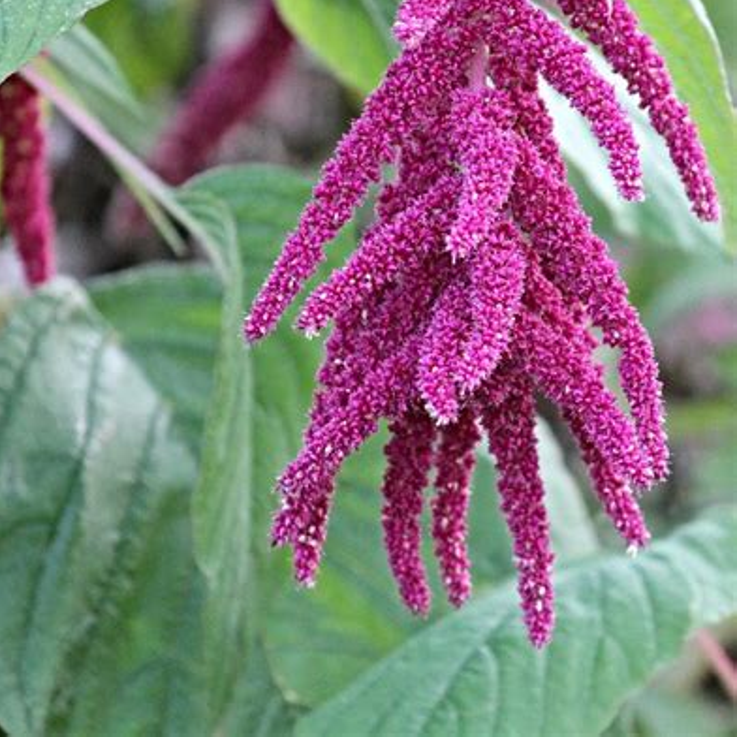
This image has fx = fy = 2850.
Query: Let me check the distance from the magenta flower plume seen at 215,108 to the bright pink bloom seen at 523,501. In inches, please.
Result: 17.5 inches
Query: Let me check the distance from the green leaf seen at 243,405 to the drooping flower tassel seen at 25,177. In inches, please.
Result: 3.9 inches
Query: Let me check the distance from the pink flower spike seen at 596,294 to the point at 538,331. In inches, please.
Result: 0.5 inches
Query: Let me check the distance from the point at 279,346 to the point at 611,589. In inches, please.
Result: 4.5 inches
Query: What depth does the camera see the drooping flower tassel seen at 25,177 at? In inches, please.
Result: 29.1 inches
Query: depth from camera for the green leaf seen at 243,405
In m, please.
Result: 0.679 metres
